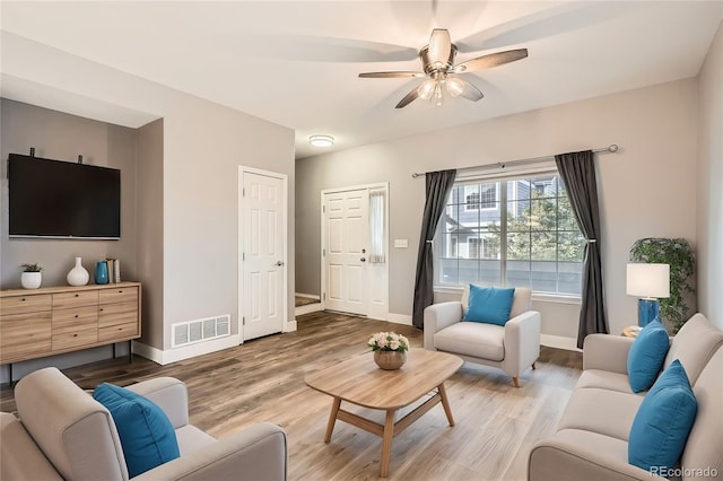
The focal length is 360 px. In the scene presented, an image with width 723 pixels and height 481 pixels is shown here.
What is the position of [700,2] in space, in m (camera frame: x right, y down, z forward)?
(2.32, -1.62, 2.45)

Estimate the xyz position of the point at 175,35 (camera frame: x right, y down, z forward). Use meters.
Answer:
(-1.48, -1.64, 2.86)

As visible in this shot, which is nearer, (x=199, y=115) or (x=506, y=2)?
(x=506, y=2)

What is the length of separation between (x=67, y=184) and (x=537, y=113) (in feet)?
17.5

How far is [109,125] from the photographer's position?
4102mm

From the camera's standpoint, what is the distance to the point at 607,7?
2.50 m

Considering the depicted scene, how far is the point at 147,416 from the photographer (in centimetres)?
115

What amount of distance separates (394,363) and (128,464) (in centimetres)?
163

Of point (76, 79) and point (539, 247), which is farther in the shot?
point (539, 247)

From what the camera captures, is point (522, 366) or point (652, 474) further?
point (522, 366)

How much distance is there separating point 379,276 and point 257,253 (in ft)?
6.78

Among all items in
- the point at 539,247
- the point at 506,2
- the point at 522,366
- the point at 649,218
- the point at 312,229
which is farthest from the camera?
the point at 312,229

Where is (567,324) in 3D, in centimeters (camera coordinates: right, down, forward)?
(244, 99, 424)

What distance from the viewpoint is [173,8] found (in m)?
2.54

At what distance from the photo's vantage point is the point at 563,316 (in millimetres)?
4273

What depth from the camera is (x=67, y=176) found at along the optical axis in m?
3.70

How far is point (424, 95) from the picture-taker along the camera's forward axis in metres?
3.00

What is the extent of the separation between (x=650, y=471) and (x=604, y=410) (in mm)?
583

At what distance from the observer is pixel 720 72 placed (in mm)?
2662

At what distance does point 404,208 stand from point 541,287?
219cm

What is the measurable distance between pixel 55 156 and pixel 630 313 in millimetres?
6291

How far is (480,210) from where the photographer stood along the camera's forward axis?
4.97 m

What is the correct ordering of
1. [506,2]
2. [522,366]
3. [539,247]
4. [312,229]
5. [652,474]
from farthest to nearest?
1. [312,229]
2. [539,247]
3. [522,366]
4. [506,2]
5. [652,474]
